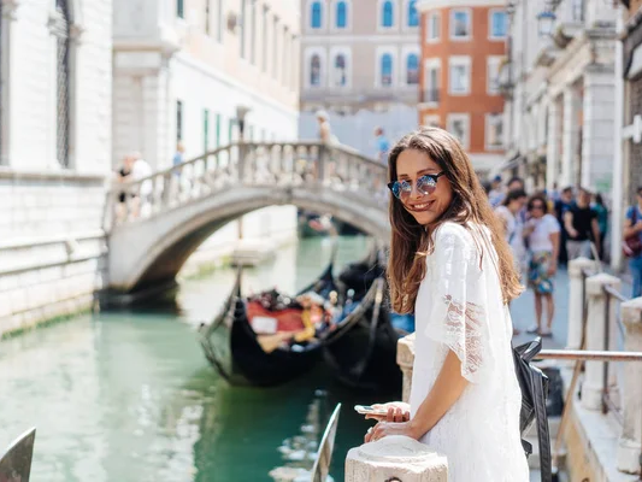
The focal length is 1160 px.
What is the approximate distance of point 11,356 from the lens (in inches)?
435

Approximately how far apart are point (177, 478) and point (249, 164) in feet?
29.0

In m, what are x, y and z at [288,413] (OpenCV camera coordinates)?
(-0.27, 1.41, 9.48)

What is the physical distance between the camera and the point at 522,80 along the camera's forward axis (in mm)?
28974

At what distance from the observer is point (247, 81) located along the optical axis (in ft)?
82.4

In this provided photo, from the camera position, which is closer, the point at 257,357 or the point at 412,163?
the point at 412,163

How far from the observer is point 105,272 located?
15.2m

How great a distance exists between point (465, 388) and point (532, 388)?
347 millimetres

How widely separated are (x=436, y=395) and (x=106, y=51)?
44.2ft

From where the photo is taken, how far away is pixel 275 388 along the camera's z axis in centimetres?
1041

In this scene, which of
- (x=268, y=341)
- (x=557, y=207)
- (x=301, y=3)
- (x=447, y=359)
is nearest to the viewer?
(x=447, y=359)

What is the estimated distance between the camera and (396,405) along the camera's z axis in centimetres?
252

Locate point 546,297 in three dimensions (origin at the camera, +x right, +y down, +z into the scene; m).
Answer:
(1.69, 0.42, 8.73)

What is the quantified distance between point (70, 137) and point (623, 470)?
1047 cm

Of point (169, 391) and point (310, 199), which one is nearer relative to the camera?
point (169, 391)

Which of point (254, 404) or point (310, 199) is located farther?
point (310, 199)

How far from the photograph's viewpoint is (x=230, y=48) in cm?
2295

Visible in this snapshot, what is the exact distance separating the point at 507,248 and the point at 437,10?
38.1 meters

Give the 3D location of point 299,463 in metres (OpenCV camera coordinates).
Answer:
(-0.14, 1.48, 7.75)

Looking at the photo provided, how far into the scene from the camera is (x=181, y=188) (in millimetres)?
15649

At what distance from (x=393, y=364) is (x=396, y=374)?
0.12 metres

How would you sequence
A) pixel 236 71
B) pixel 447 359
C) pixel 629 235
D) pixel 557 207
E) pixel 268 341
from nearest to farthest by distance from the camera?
pixel 447 359 → pixel 629 235 → pixel 268 341 → pixel 557 207 → pixel 236 71

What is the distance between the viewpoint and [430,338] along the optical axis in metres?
2.21
